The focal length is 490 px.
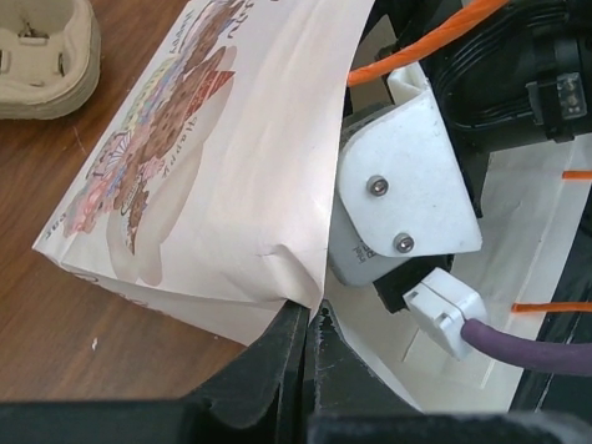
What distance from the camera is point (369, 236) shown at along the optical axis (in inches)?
5.43

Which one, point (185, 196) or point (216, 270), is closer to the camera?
point (216, 270)

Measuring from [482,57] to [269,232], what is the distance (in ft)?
0.342

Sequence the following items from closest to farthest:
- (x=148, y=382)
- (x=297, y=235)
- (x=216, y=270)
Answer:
(x=297, y=235)
(x=216, y=270)
(x=148, y=382)

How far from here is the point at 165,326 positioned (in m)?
0.383

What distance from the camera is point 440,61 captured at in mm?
172

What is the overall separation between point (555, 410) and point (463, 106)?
32.9 centimetres

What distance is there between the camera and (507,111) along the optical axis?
17.3 centimetres

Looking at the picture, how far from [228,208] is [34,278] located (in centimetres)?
29.5

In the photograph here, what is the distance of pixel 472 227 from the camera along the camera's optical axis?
0.455 ft

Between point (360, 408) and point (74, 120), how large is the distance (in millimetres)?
407

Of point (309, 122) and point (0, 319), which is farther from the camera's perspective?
point (0, 319)

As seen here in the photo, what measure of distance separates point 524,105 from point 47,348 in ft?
1.181

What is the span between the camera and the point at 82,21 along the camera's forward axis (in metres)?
0.363

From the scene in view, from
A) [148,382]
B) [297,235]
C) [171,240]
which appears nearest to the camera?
[297,235]

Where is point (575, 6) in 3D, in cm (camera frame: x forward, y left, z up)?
(15.2, -9.2, 7.1)

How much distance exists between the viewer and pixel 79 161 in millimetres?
407

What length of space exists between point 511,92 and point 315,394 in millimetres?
140

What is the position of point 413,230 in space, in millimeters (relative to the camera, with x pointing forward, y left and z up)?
(138, -34, -2)

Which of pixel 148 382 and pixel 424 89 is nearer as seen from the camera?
pixel 424 89

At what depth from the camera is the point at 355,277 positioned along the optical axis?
144 millimetres

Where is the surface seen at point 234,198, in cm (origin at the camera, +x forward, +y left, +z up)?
(15.1, 1.8, 0.7)

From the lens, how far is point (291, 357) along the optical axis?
9.6cm
